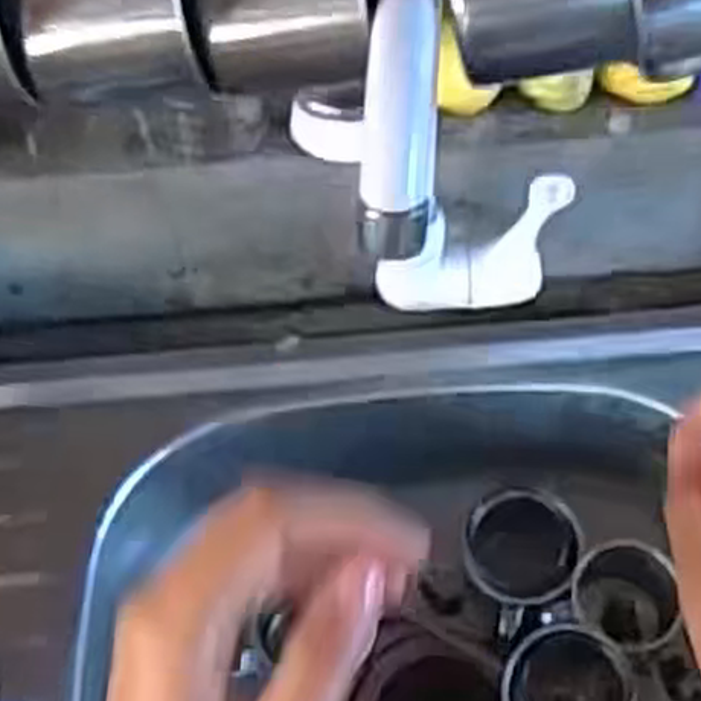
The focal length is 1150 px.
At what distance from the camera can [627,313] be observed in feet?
2.366

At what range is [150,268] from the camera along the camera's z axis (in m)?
0.708

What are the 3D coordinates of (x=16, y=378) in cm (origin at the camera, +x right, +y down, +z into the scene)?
(-22.3, 1.8, 78.3)

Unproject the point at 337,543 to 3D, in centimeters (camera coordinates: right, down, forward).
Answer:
(-0.3, 4.9, 29.8)

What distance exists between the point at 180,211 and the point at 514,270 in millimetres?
199

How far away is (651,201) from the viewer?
27.18 inches

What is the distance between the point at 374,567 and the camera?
0.981 feet

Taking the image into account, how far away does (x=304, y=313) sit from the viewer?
0.755 meters

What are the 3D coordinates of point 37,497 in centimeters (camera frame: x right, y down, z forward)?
(-22.6, 10.6, 84.9)

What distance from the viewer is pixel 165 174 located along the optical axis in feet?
2.164

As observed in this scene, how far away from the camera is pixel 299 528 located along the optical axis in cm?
29.7

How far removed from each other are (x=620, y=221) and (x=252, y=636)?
33.5cm

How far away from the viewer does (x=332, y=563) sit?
296 millimetres

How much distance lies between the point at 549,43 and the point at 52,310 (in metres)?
0.448

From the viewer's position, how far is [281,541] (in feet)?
0.968
